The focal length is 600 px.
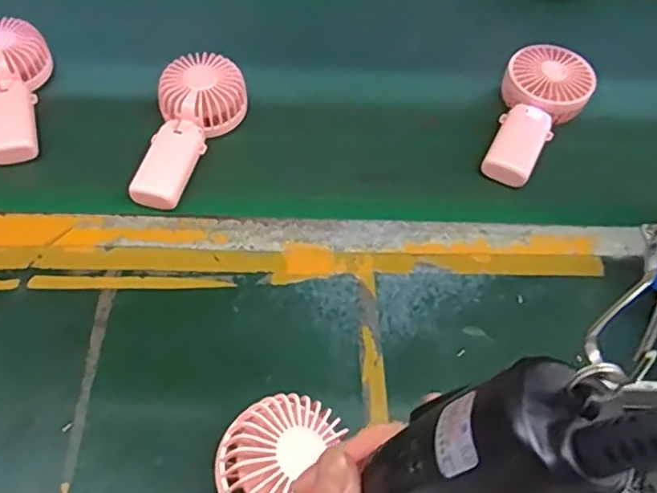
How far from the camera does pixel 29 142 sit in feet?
1.810

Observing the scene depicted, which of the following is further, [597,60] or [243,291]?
[597,60]

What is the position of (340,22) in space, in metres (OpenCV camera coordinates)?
(0.014, -0.275, 0.745)

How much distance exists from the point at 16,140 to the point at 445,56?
47.6cm

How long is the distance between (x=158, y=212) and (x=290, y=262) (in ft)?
0.431

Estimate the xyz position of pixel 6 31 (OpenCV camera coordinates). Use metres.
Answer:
(-0.334, -0.223, 0.606)

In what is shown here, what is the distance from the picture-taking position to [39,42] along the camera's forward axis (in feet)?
2.035

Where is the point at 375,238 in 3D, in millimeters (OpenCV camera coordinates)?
(41, -8, 546)

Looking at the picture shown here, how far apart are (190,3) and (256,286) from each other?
0.420 meters

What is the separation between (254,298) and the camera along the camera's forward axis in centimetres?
49.6

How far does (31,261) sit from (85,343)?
0.094 m

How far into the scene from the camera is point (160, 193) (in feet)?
1.771

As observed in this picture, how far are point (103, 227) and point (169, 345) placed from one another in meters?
0.135

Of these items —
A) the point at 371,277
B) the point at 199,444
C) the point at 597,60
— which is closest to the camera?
the point at 199,444

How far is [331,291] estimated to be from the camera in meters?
0.507

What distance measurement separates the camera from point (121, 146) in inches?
22.86

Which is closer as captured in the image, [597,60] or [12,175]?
[12,175]

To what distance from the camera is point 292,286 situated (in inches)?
19.96

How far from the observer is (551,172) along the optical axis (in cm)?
61.7

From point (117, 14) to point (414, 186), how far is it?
1.377 feet

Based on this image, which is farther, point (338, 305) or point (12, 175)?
point (12, 175)

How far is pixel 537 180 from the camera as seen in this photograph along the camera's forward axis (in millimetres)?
608

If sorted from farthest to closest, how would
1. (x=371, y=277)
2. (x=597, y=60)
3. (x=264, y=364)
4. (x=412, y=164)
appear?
1. (x=597, y=60)
2. (x=412, y=164)
3. (x=371, y=277)
4. (x=264, y=364)
